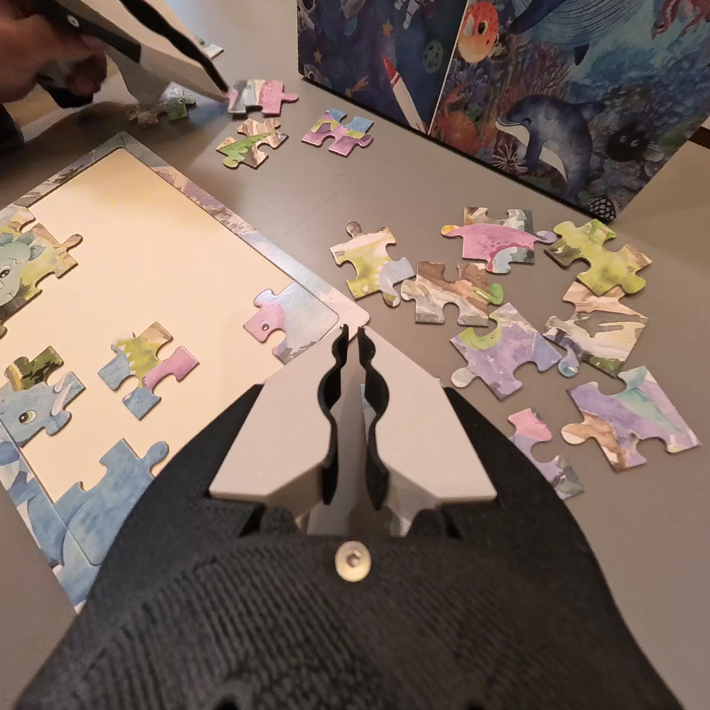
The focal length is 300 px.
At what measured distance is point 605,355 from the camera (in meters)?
0.173

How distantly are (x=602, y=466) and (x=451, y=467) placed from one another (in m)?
0.139

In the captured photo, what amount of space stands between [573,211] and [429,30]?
159 millimetres

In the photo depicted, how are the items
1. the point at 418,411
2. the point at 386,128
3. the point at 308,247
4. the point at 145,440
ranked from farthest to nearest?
the point at 386,128, the point at 308,247, the point at 145,440, the point at 418,411

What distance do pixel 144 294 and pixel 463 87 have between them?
270 mm

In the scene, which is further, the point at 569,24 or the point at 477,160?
the point at 477,160

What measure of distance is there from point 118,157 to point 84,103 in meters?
0.083

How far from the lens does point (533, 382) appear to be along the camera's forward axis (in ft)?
0.564

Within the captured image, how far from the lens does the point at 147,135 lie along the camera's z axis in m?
0.272

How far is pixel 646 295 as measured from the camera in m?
0.185

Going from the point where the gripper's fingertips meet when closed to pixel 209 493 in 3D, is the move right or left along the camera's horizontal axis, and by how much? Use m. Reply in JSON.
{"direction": "left", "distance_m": 0.031}

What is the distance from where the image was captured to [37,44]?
21.8 cm

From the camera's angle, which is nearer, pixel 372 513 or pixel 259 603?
pixel 259 603

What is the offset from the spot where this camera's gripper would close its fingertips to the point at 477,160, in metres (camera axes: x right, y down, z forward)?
(0.097, -0.139, 0.082)

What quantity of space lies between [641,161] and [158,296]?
0.319 m

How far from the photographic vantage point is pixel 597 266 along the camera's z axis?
0.192 meters

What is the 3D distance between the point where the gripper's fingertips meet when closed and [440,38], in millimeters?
217

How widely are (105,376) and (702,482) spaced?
0.337 meters

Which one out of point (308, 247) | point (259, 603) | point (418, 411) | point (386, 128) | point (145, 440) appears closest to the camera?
point (259, 603)

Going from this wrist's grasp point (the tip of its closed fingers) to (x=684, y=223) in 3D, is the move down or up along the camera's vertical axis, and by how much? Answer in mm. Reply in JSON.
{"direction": "up", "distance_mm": 74}

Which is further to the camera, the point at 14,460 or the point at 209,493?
the point at 14,460

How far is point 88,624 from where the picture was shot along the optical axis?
46 mm

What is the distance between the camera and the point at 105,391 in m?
0.187

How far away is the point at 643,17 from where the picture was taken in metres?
0.149

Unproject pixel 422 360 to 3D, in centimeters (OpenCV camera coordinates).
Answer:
(4.1, 0.3, 18.1)

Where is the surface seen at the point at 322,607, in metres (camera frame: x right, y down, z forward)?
(-0.005, 0.038, 0.045)

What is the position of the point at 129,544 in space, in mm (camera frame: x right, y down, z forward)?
(-42, 35, 56)
